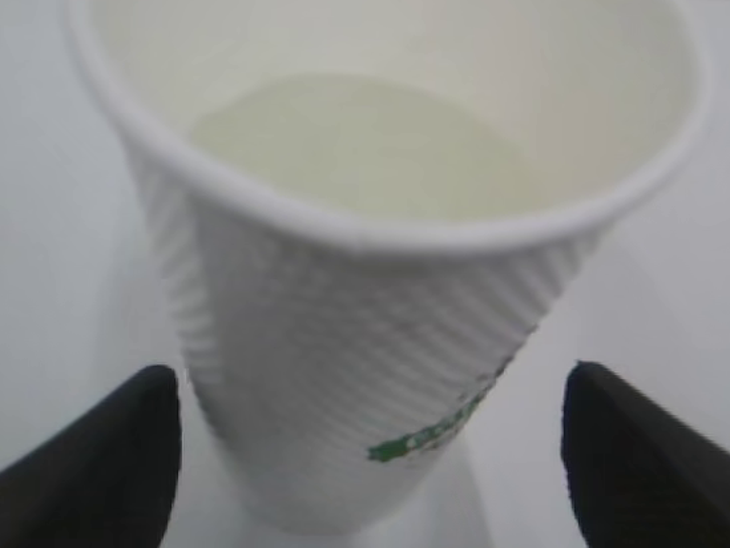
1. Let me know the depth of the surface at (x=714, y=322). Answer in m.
about 0.198 m
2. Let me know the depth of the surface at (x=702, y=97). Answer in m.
about 0.288 m
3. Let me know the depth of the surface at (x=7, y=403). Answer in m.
about 0.152 m
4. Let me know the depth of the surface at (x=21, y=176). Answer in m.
about 0.202 m
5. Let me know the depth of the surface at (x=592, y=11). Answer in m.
about 0.115 m
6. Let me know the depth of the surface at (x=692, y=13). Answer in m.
about 0.348 m
